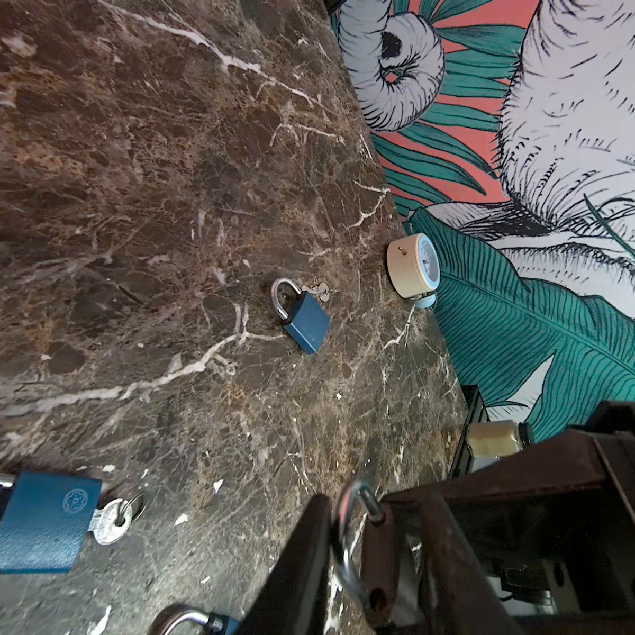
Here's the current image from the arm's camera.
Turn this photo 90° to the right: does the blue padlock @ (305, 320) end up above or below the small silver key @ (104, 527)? below
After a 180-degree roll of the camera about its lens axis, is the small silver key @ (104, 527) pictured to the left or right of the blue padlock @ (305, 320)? right
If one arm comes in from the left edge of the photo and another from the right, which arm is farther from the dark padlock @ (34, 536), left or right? right
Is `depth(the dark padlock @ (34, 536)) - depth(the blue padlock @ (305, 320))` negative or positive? negative
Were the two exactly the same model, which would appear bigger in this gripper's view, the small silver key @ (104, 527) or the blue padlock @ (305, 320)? the small silver key
